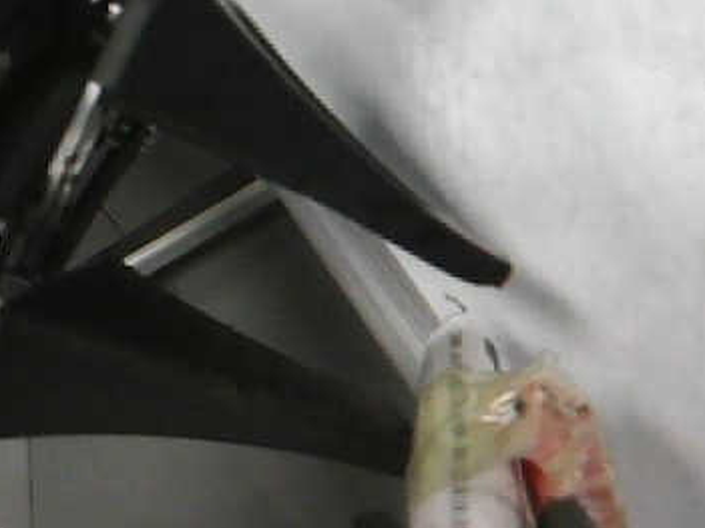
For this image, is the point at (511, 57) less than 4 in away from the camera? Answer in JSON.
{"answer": false}
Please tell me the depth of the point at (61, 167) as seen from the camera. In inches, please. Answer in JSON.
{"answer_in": 6.5}
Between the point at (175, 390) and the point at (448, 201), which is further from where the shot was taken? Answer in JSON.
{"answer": "point at (448, 201)"}
